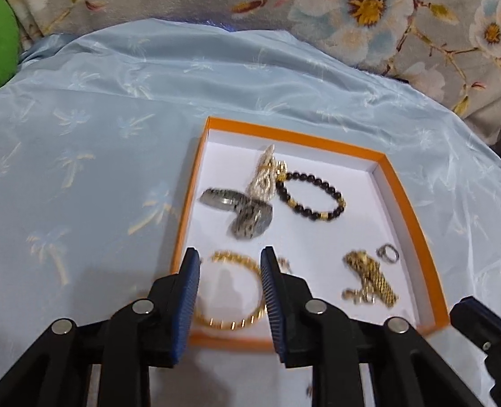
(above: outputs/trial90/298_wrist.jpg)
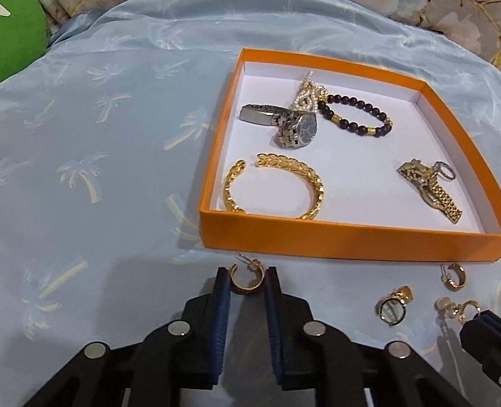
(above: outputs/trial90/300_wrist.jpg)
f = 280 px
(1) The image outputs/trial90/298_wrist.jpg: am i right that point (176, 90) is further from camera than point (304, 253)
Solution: Yep.
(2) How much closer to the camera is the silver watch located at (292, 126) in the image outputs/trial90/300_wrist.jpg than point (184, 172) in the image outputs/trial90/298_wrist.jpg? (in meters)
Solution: 0.062 m.
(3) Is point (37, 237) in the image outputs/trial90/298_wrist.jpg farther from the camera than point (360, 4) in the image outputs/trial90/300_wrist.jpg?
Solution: Nope.
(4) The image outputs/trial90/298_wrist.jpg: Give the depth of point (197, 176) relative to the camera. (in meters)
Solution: 0.238 m.
